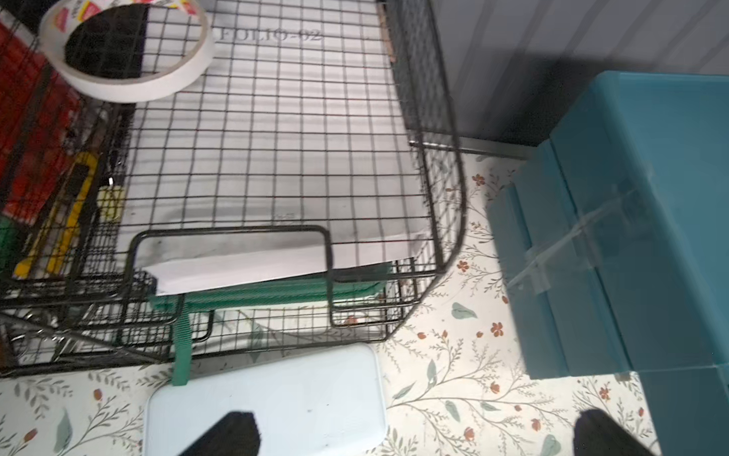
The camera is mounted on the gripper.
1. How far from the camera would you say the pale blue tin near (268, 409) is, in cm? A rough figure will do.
32
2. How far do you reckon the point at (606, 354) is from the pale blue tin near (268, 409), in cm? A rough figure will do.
29
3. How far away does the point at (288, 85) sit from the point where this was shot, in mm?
229
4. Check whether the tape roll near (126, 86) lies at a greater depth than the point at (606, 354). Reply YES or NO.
NO
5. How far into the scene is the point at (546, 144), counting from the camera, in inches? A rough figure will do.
12
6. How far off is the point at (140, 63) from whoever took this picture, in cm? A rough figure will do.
23
